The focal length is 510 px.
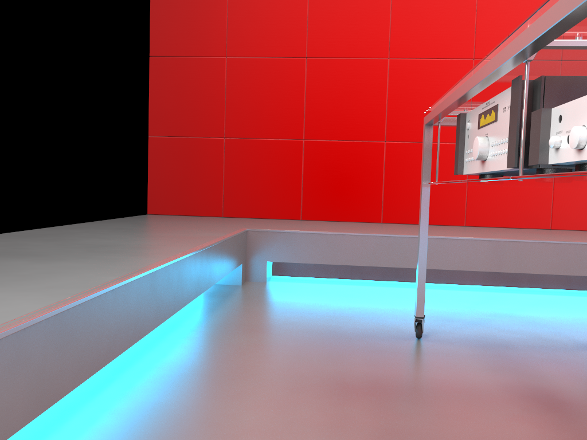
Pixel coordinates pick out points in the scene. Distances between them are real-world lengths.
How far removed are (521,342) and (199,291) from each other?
102 centimetres

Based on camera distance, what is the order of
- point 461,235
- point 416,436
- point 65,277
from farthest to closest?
point 461,235
point 65,277
point 416,436

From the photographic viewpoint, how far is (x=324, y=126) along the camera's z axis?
10.3 ft

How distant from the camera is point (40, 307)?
81 centimetres

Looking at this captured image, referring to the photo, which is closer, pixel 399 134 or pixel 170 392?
pixel 170 392

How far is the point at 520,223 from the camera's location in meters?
3.06

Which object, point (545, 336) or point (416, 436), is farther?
point (545, 336)

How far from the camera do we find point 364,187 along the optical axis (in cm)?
313

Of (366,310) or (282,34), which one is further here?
(282,34)

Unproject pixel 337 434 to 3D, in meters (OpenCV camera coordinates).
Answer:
(0.08, 0.40, 0.94)

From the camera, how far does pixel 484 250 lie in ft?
7.56

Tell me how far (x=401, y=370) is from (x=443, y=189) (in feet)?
6.55

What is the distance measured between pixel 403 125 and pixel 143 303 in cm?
231

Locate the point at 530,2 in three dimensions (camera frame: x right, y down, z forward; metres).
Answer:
(1.39, -1.28, 2.97)

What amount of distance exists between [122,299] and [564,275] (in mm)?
2201

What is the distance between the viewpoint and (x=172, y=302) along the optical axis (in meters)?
1.35

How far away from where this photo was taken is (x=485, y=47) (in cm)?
301

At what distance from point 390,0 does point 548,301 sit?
1.95 m

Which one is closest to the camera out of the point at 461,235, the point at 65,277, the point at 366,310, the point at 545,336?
the point at 65,277

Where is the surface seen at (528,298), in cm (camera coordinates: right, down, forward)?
(104, 34, 224)

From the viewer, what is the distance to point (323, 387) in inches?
45.7

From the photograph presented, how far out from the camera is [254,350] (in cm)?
140

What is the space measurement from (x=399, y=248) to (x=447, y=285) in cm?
36
